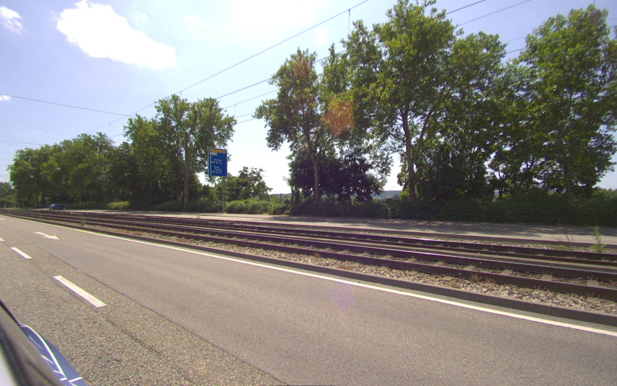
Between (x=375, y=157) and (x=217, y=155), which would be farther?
(x=217, y=155)

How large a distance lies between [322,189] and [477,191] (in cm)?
1551

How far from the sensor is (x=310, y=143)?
31.1 metres

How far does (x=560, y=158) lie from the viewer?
1874 centimetres

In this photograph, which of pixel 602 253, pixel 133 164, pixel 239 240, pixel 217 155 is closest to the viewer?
pixel 602 253

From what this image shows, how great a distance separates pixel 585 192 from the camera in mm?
24072

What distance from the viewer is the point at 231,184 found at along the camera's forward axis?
48756mm

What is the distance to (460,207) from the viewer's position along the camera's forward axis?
73.1 ft

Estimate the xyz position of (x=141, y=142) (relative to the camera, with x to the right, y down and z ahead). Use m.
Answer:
(-21.14, -6.28, 41.77)

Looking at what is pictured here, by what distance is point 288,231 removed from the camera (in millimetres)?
15302

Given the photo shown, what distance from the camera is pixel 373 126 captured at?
2606 centimetres

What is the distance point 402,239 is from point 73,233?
616 inches

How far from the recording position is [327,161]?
35.0 meters

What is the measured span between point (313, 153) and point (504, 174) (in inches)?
726

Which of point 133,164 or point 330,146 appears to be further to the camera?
point 133,164

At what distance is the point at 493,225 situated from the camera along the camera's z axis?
751 inches

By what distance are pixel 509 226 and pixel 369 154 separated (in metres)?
13.7

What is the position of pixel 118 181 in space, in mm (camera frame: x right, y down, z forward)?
(-31552, -1661, 54603)

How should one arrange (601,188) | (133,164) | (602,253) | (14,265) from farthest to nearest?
(133,164)
(601,188)
(602,253)
(14,265)

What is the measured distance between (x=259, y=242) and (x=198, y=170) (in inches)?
1671

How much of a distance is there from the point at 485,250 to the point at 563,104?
46.1 ft

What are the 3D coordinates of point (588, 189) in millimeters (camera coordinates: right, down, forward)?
(21065, -191, 23729)

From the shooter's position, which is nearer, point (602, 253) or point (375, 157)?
point (602, 253)
